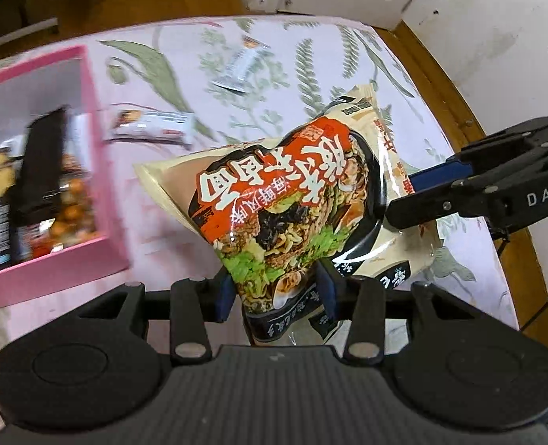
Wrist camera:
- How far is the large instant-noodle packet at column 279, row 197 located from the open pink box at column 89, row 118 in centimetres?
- 16.8 centimeters
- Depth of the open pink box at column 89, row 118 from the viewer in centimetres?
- 18.8 centimeters
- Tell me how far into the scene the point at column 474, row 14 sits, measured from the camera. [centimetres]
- 98.4 centimeters
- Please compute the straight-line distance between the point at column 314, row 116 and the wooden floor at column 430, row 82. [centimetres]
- 149.8 centimeters
